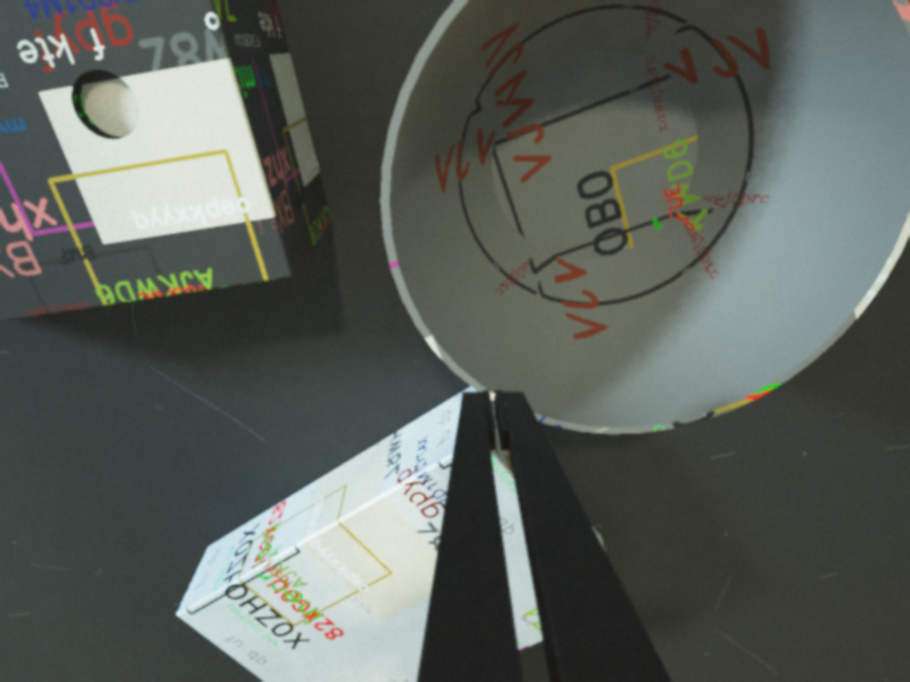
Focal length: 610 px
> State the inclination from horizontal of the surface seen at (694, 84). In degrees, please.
about 52 deg
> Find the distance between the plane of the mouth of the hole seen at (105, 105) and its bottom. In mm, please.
about 4 millimeters
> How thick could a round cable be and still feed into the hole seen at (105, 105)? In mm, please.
about 15 millimeters
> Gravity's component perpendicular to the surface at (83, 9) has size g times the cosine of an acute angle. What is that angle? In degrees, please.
about 0 deg
